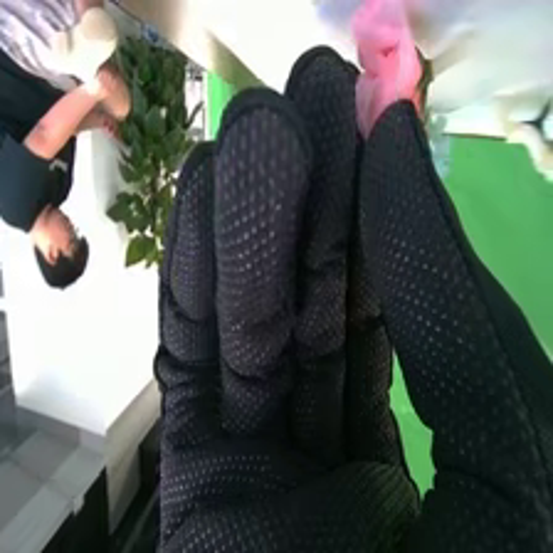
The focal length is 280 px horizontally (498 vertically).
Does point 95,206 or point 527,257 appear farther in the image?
point 95,206

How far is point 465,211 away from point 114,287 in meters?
2.869

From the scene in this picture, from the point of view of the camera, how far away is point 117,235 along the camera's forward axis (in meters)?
2.707

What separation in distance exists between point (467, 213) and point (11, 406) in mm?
4009

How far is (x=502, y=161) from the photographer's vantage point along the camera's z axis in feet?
3.399

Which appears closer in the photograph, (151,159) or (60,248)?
(60,248)

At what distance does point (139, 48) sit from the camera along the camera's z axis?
7.807 ft

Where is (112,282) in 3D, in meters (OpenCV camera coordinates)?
(-1.617, 0.043, 2.685)

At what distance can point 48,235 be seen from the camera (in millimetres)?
1529

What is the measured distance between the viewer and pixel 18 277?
8.432 ft

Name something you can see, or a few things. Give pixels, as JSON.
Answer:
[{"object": "pink flower", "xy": [386, 62]}]

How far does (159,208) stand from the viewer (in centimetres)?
277.9

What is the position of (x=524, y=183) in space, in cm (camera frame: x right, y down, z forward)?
(91.1, -19.0, 102.6)

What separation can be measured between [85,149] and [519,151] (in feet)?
9.563

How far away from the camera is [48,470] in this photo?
256.6cm

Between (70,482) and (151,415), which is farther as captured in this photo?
(151,415)

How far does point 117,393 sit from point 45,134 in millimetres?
1874

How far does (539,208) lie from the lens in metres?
1.022
